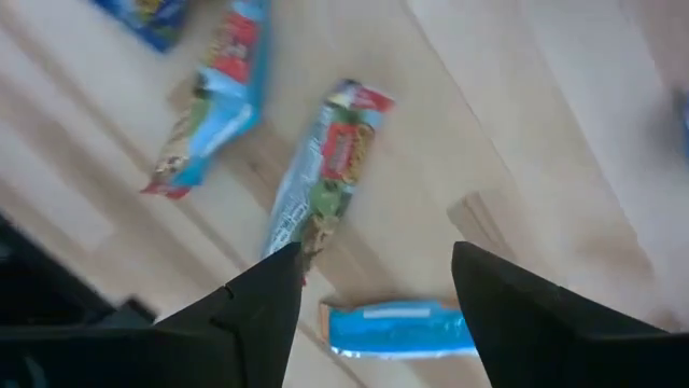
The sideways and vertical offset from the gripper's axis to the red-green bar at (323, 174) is 2 cm left and 0 cm up.
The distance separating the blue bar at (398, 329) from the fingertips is 14 cm.
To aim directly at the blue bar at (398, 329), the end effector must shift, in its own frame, down.
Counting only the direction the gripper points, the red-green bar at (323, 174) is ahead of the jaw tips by 8 cm.
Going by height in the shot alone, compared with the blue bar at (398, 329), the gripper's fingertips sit higher.
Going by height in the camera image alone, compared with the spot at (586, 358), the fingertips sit higher.
